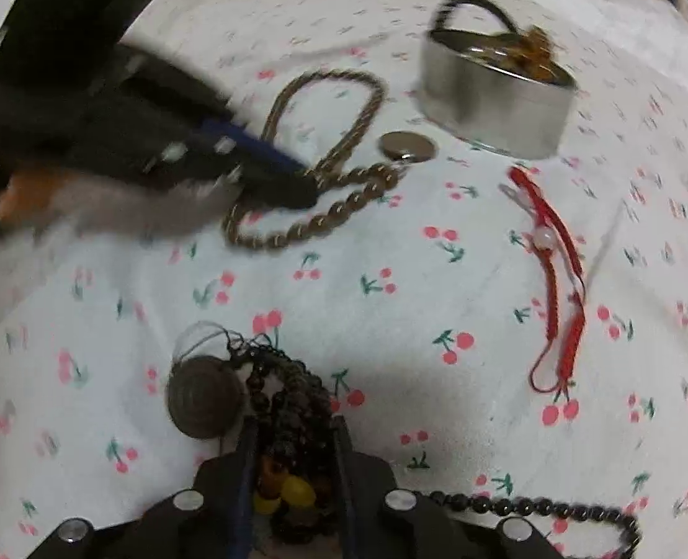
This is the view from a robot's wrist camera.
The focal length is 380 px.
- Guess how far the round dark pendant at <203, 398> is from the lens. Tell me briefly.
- 10.1 cm or so.
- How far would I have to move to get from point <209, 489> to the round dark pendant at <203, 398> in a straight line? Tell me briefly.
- About 3.1 cm apart.
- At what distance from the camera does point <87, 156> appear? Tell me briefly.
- Somewhere near 10.5 cm.
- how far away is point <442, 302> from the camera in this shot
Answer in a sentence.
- Point <442, 302> sits about 11.3 cm away.
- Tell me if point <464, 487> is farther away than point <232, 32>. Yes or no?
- no
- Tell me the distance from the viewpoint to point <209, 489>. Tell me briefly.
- Close to 7.5 cm.
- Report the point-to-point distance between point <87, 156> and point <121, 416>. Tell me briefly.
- 8.8 cm or so.
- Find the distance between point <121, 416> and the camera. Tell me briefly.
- About 9.8 cm.
